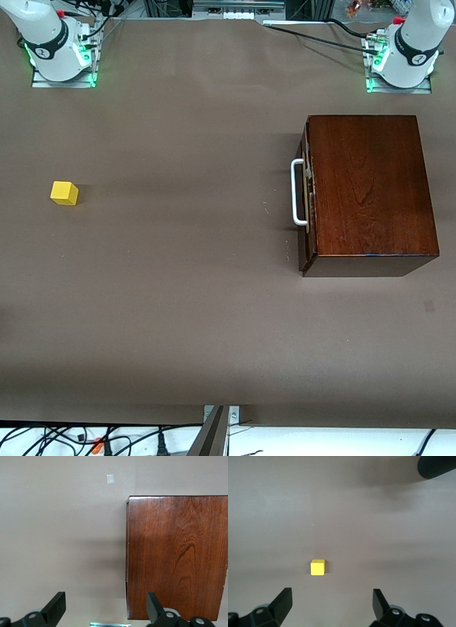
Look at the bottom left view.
how much distance between gripper fingers and the box located at (x=176, y=556)
Measure in mm. Return JSON. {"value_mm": 248}
